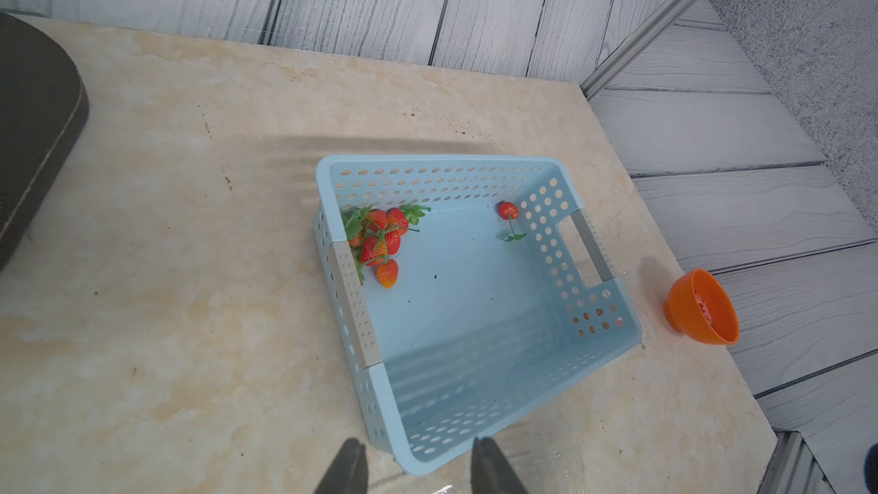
The gap between the jaw tips and the red berry near <507, 208> is about 354 millimeters.
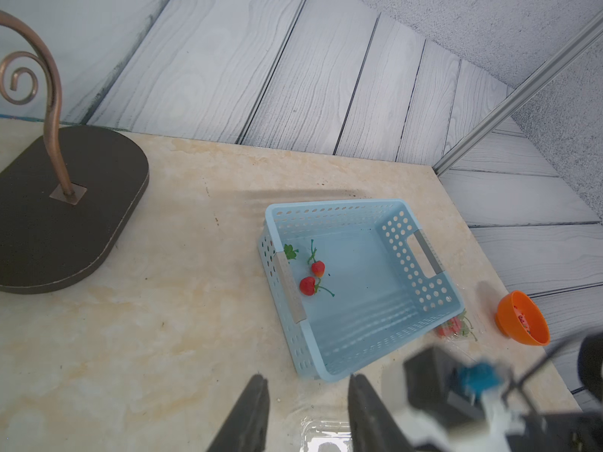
The gap between the jaw tips and the light blue basket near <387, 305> is about 377 millimeters.
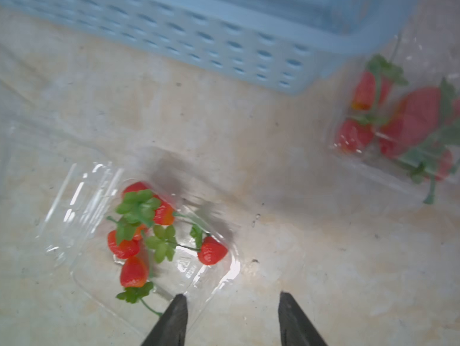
The gap between the jaw tips and the container near <455, 30> is about 198 millimeters.
